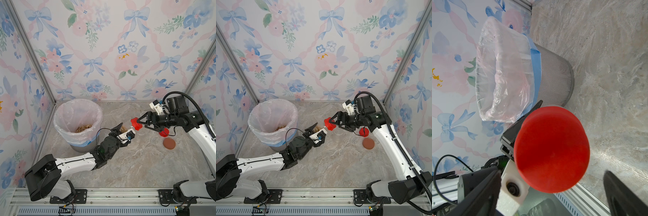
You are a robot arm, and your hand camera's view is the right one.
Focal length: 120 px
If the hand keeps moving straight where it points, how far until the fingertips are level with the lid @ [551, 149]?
0.009 metres.
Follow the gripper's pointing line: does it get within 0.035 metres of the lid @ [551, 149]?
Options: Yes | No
Yes
